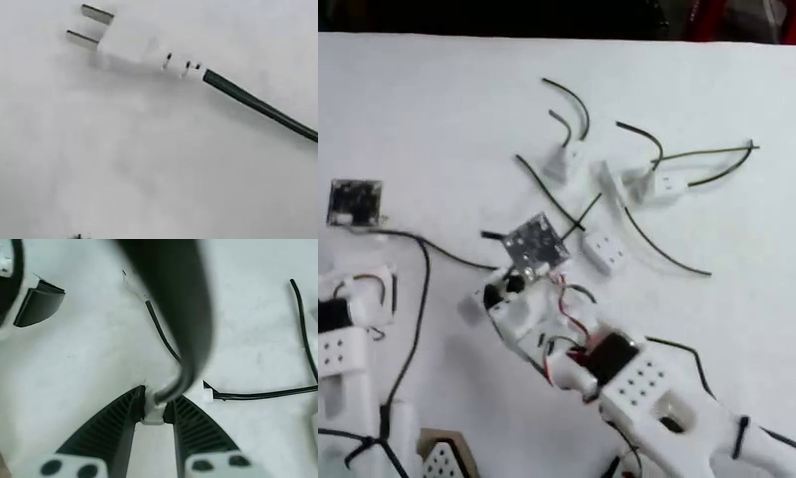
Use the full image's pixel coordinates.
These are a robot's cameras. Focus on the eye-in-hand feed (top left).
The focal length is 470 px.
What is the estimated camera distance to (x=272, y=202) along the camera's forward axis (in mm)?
159

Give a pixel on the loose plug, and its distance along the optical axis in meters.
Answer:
(132, 46), 0.157 meters

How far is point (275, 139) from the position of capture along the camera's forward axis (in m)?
0.161

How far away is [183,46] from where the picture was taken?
0.165m

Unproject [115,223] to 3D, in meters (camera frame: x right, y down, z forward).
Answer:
(-0.014, 0.035, 0.156)

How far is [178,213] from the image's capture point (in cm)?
15.7

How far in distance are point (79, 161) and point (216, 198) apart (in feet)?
0.157

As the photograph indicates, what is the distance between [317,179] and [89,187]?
7.5cm

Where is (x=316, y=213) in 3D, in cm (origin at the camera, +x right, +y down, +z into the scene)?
(5.1, 3.1, 15.9)

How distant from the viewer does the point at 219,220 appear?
157 mm

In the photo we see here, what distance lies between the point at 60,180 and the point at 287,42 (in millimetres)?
89

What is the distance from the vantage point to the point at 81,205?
0.156 meters

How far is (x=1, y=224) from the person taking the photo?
15.5cm

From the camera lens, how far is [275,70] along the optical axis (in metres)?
0.165
